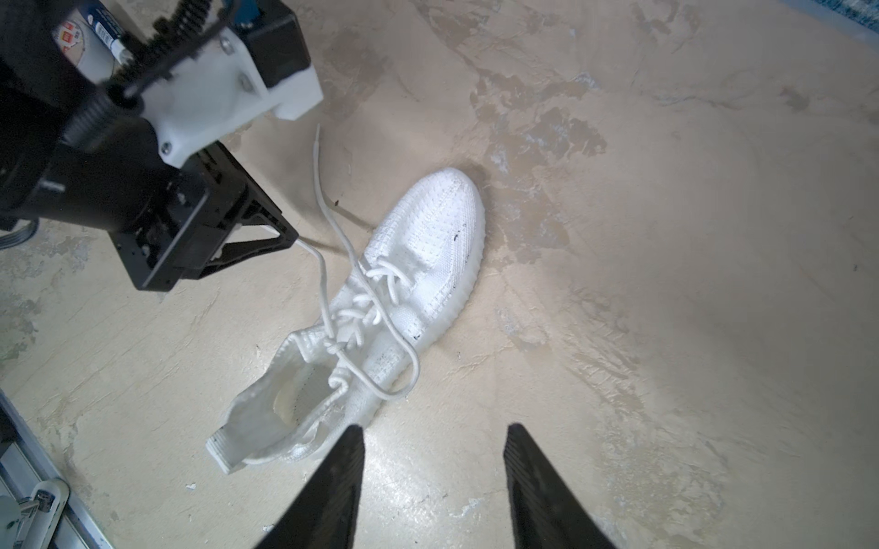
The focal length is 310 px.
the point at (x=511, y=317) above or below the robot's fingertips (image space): above
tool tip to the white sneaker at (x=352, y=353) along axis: 9.9 centimetres
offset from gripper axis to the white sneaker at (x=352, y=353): left 5.2 centimetres; down 5.1 centimetres
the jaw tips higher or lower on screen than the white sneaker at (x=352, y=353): lower
